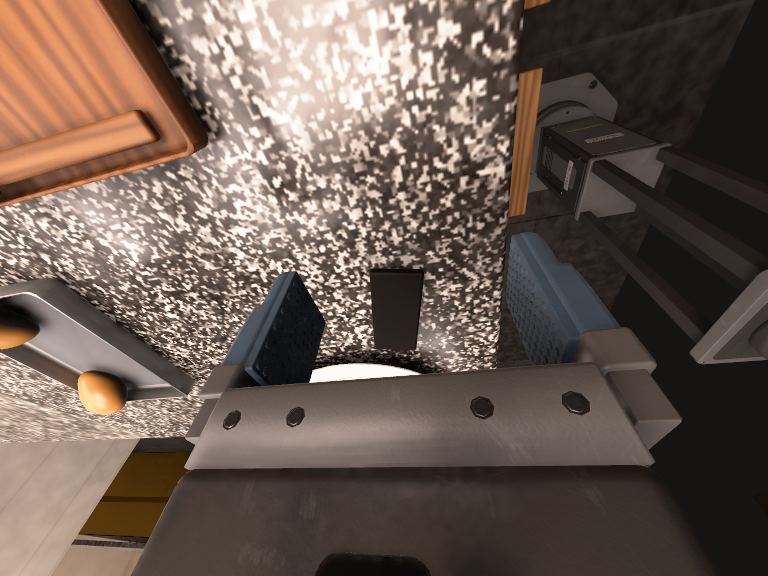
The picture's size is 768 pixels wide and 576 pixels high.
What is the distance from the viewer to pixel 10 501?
2184mm

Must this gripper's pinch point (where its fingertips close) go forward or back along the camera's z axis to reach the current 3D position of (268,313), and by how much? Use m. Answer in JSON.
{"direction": "back", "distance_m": 0.023}

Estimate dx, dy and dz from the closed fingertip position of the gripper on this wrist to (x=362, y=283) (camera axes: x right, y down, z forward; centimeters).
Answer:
(-3.0, -0.3, 13.3)

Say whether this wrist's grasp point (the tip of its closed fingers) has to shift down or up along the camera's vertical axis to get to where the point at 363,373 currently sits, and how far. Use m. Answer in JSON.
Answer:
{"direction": "down", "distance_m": 0.111}

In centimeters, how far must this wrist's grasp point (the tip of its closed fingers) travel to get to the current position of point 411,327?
16.9

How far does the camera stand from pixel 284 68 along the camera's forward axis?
155mm

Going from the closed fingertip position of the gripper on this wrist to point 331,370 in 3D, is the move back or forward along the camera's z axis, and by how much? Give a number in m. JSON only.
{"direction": "forward", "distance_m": 0.214}

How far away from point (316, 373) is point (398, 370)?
0.349 ft

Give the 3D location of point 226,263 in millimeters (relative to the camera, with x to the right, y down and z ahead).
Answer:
(-148, -23, 256)

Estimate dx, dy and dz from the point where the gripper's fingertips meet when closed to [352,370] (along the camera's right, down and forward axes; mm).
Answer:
(-49, 105, 212)

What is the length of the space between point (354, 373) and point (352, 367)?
0.055 feet

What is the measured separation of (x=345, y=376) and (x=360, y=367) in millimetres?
34

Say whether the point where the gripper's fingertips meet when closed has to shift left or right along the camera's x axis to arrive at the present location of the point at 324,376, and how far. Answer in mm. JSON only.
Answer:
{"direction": "left", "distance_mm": 88}

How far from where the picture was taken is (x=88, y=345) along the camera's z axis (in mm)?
360

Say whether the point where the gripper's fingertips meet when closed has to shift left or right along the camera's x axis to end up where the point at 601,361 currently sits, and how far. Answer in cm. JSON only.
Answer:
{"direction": "right", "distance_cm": 4.2}

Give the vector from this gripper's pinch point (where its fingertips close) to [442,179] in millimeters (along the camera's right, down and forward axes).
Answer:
(32, -76, 62)

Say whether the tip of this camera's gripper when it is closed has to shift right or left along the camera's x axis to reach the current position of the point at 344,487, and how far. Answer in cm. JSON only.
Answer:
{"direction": "left", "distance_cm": 1.7}

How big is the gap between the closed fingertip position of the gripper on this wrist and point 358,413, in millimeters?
76

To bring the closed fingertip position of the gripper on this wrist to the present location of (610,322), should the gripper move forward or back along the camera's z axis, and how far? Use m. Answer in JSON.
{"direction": "back", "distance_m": 0.060}

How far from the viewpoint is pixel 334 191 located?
0.666ft
